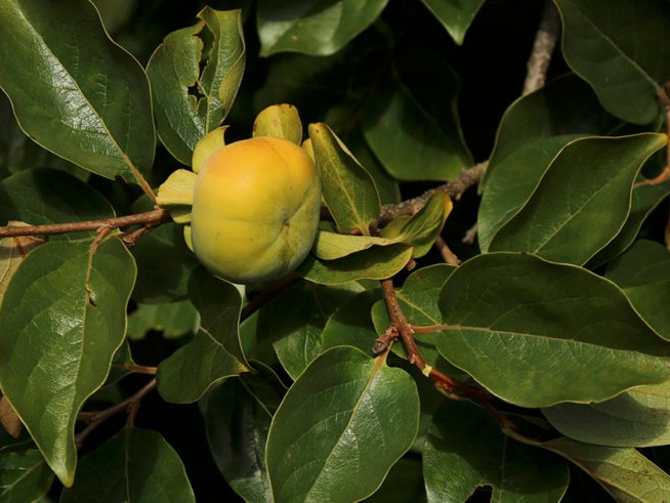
The green leaf near (63, 336) is at a depth of 545 mm.
Along the camera's viewing axis, the thin twig near (111, 412) is 635 mm out.
Judging by eye, point (221, 264) is 547 mm from the camera.
The unripe persimmon near (255, 209) sits 532 mm from the camera.
Along the camera's viewing axis, point (49, 86) is 606 mm out.
The estimated depth of point (37, 185) from the camera is 628 mm.
